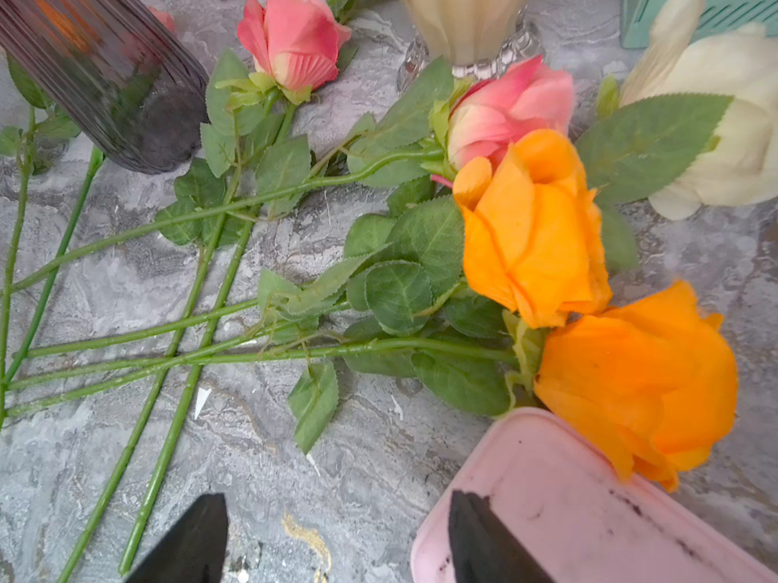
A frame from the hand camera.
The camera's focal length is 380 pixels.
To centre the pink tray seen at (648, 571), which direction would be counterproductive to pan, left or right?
left
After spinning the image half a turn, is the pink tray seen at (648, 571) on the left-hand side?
yes
